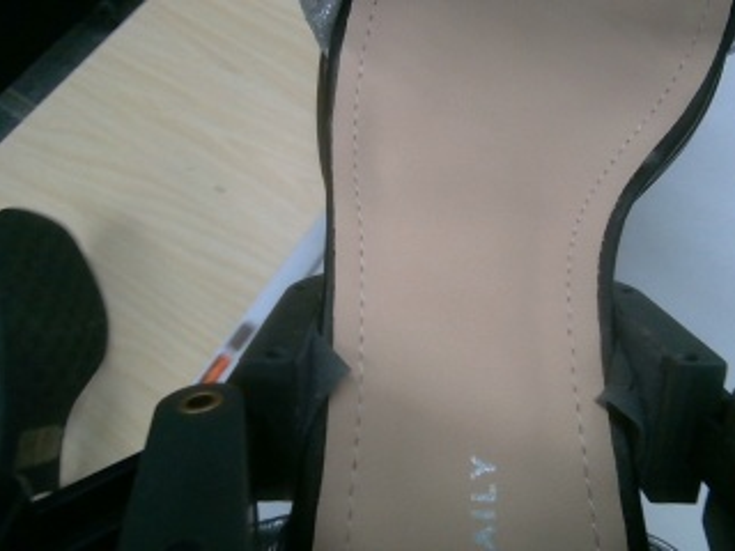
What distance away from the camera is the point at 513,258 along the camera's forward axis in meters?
0.083

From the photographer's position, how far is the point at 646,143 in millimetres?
85

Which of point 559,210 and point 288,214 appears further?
point 288,214

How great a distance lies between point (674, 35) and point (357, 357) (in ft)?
0.269

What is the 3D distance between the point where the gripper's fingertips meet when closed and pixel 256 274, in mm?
263

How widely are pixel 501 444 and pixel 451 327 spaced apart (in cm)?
2.0

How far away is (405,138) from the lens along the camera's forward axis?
3.51 inches

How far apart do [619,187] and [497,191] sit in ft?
0.070

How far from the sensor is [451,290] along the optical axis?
0.271 feet

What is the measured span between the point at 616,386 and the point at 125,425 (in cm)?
33.6

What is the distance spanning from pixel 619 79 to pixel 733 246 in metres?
0.295

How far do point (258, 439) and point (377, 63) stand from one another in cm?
6.8

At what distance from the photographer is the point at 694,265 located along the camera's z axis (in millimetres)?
308

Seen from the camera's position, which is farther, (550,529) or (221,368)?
(221,368)

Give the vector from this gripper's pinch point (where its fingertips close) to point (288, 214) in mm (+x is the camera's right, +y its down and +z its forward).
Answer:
(-75, -50, 255)

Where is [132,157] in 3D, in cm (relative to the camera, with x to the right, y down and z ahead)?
(-18.0, -9.1, 39.9)

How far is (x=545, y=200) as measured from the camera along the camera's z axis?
0.277ft

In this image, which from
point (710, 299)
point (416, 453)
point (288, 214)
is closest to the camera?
point (416, 453)

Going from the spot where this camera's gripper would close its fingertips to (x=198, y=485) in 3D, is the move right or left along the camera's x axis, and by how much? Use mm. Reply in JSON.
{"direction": "left", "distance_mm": 36}

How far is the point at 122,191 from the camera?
0.391 meters

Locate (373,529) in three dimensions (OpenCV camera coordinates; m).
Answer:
(0.001, 0.036, 0.072)

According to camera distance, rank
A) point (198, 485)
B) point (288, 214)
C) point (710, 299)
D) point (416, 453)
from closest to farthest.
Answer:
1. point (198, 485)
2. point (416, 453)
3. point (710, 299)
4. point (288, 214)

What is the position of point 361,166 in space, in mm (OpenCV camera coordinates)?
(-1, -19, 89)

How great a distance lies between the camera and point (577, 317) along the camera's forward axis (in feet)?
0.261

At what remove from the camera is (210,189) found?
38.1 cm

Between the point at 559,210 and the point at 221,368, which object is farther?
the point at 221,368

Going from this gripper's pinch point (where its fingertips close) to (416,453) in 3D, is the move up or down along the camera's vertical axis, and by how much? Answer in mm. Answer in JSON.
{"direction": "down", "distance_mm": 21}
